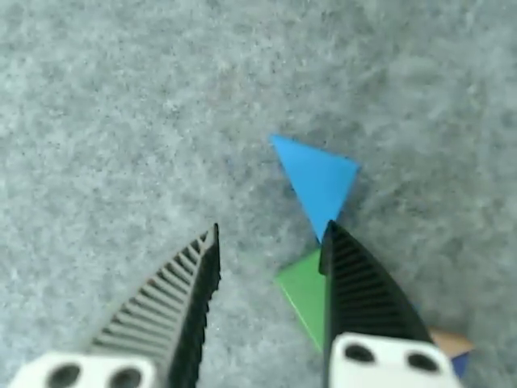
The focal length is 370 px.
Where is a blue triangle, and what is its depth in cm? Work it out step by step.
Position in the image: (321, 177)
Opposite edges: (294, 189), (351, 161)
Apparent size = sqrt((351 - 294)**2 + (189 - 161)**2) = 64 px
True size ~ 2.2 cm
Depth = focal length * true size / apparent size = 370 * 2.2 / 64 = 12.7 cm
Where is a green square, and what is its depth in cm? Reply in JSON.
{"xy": [302, 283], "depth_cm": 13.7}
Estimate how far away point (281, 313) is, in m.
0.144
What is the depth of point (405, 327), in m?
0.082
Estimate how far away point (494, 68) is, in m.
0.130
